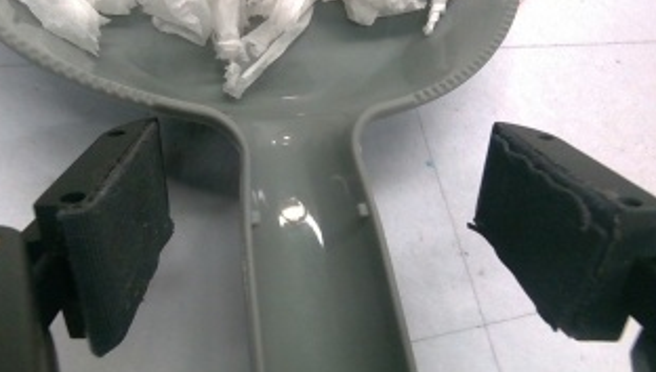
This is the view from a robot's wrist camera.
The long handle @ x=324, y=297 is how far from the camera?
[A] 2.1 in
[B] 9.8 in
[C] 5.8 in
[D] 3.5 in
[D] 3.5 in
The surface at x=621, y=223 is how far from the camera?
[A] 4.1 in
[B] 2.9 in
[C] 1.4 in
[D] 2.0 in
[B] 2.9 in
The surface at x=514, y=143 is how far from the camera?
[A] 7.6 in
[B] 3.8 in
[B] 3.8 in
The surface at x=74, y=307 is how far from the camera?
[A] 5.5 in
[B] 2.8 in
[B] 2.8 in
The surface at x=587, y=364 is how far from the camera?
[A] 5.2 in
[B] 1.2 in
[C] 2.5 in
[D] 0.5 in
[A] 5.2 in
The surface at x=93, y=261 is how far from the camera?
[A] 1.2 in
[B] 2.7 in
[B] 2.7 in
